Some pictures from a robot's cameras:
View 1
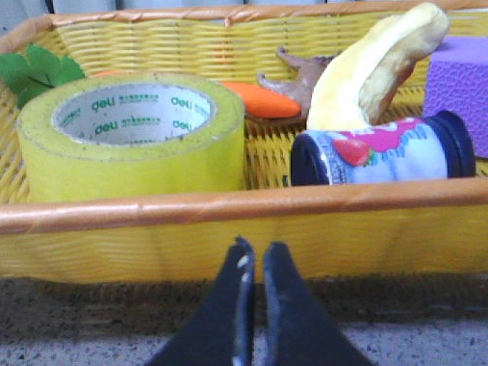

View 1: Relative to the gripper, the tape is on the left.
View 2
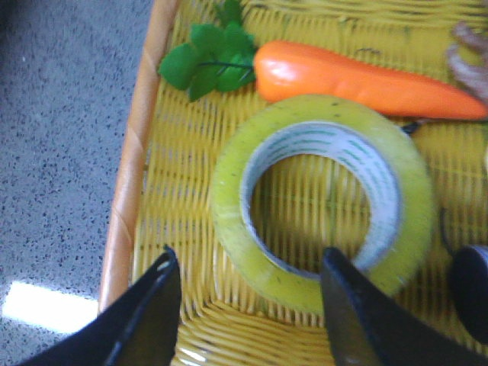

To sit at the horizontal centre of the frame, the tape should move left.
